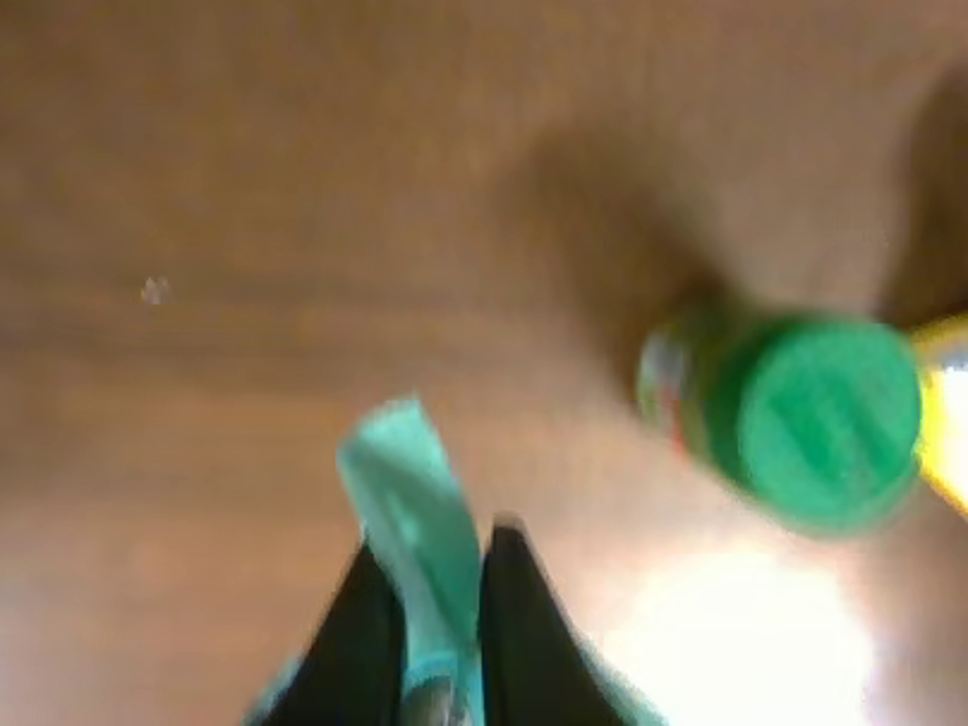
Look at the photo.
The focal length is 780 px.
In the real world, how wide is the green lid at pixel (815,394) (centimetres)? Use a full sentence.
The breadth of the green lid at pixel (815,394) is about 6.3 cm.
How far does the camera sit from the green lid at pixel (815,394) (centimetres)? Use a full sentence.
The depth at the green lid at pixel (815,394) is 22.4 cm.
